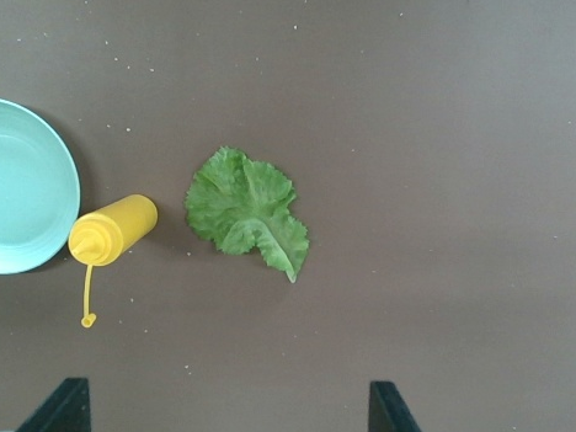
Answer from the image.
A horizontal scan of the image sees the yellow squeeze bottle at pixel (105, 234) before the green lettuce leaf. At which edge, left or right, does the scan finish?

right

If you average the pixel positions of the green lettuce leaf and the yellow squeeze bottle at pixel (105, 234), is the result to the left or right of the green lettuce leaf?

left

